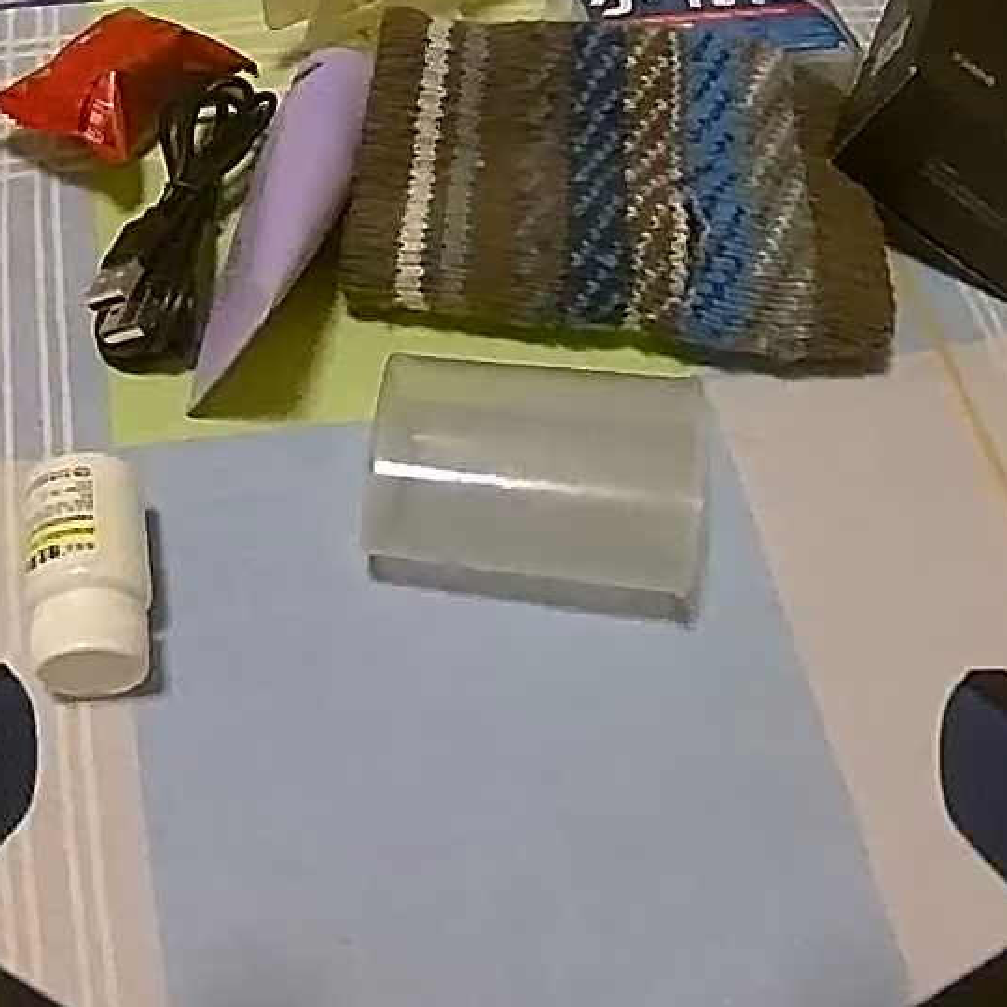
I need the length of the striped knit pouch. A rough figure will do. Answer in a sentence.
Measured end to end, the striped knit pouch is approximately 5 in.
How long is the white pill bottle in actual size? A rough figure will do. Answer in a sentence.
A ruler laid along the white pill bottle would read about 2 in.
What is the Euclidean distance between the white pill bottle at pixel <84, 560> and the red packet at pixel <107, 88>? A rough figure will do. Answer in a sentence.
The distance separating the white pill bottle at pixel <84, 560> and the red packet at pixel <107, 88> is roughly 6 in.
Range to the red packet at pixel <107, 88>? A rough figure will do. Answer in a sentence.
From where the picture was taken, the red packet at pixel <107, 88> is about 14 in away.
